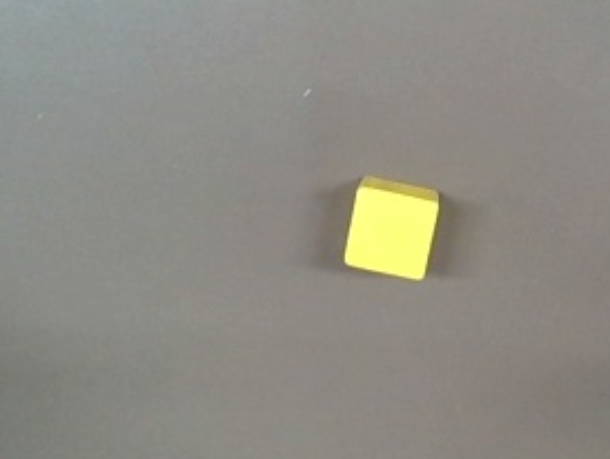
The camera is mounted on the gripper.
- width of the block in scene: 0.050 meters
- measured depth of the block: 0.519 meters
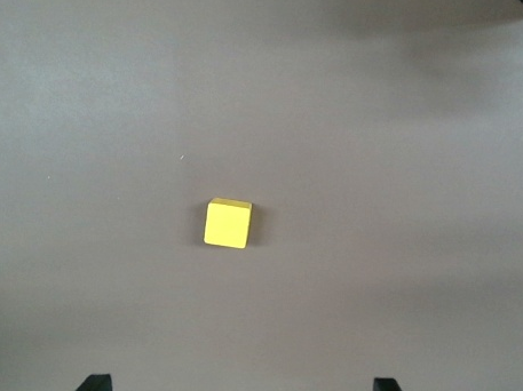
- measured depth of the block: 0.525 meters
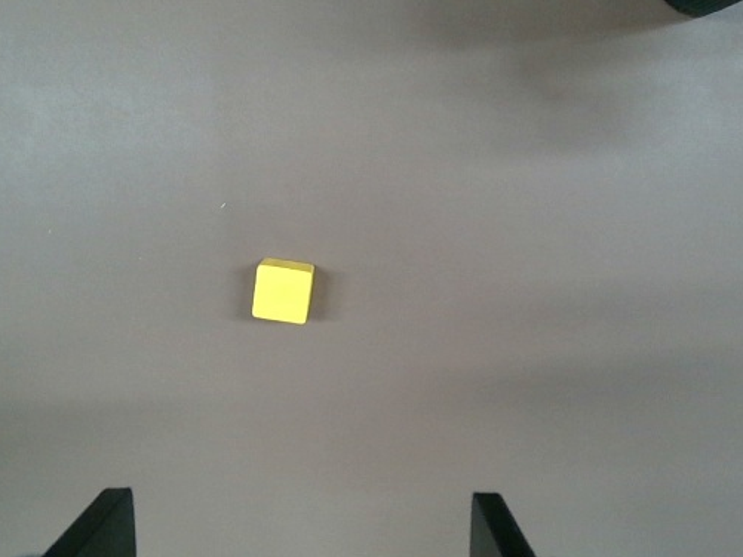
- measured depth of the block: 0.523 meters
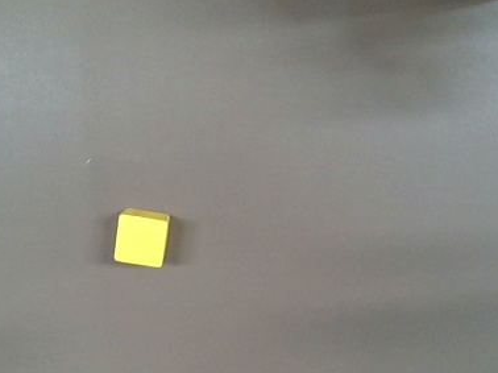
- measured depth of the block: 0.519 meters
